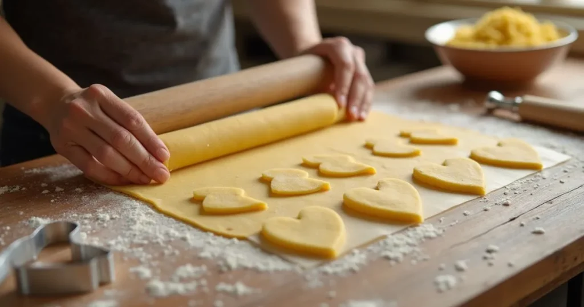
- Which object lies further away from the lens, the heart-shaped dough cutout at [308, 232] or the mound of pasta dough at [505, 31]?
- The mound of pasta dough
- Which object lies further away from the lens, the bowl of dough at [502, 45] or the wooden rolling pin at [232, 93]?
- The bowl of dough
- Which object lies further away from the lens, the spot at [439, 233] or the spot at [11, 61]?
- The spot at [11, 61]
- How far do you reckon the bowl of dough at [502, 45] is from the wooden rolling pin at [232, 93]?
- About 45.4 cm
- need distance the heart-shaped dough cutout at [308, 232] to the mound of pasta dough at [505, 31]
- About 62.4 cm
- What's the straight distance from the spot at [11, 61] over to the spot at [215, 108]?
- About 24.6 cm
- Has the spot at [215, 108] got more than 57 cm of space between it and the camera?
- Yes
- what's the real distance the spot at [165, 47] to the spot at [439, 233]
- About 52.1 cm
